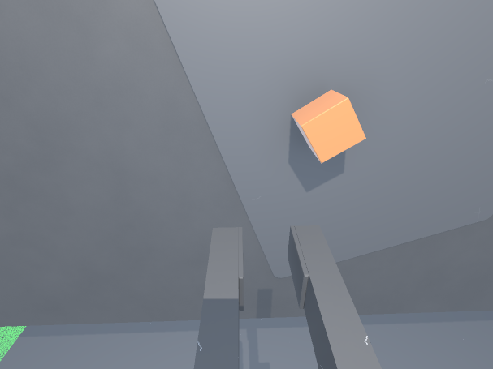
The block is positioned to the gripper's right.
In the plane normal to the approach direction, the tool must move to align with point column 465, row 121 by 0.158 metres right and 0.020 metres up.
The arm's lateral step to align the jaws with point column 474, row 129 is 0.168 metres right.
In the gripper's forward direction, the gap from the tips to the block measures 0.070 metres.
